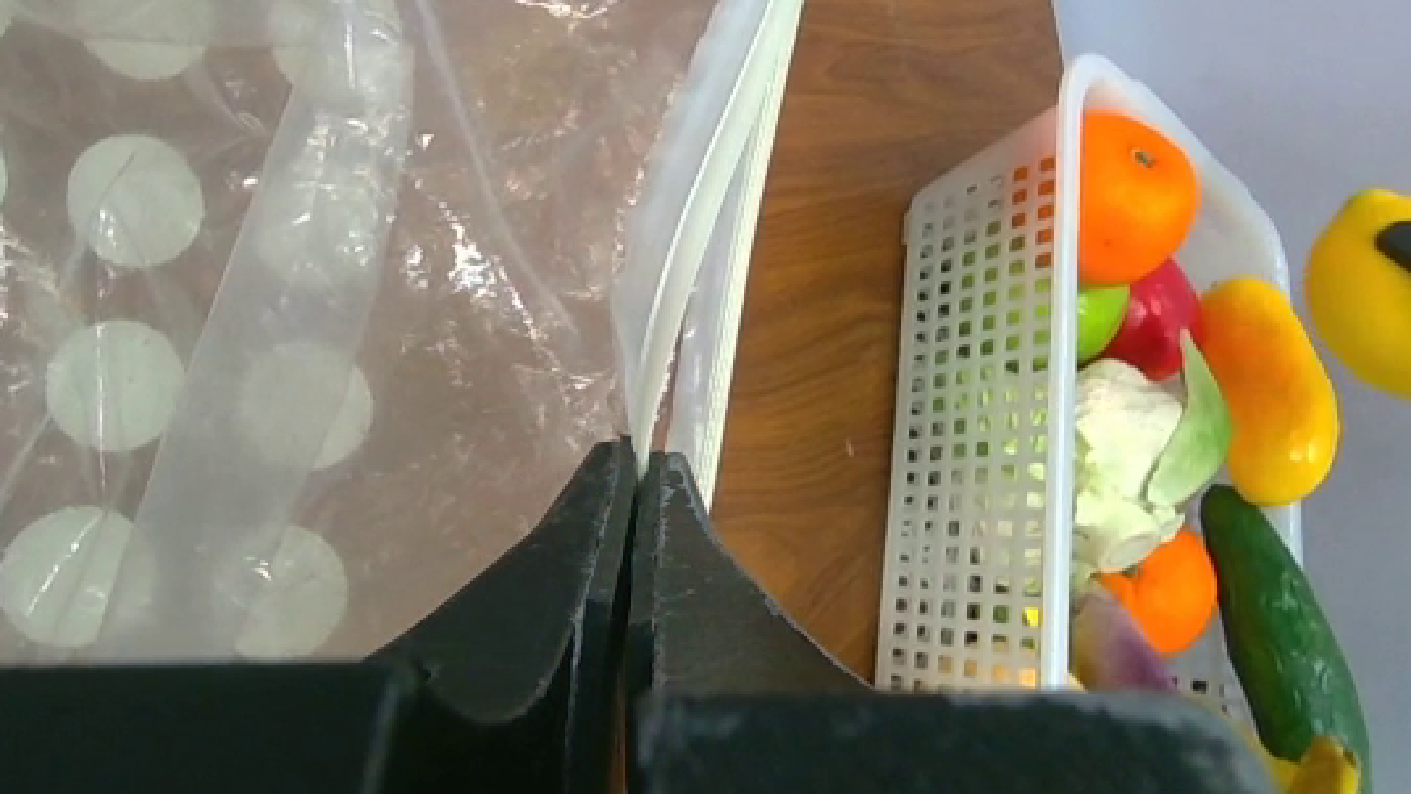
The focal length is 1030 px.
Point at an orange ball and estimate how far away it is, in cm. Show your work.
Position in the image: (1139, 187)
Endpoints: (1139, 122), (1139, 277)
Size in pixels = 277 − 122 = 155 px
True size ≈ 6.6 cm
Distance from the camera = focal length × true size ÷ size in pixels = 1030 × 6.6 ÷ 155 = 43.9 cm
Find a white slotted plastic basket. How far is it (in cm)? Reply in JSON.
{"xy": [976, 603], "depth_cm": 37.9}
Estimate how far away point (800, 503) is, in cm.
42.3
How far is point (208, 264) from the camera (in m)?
0.270
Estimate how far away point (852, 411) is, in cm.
45.3
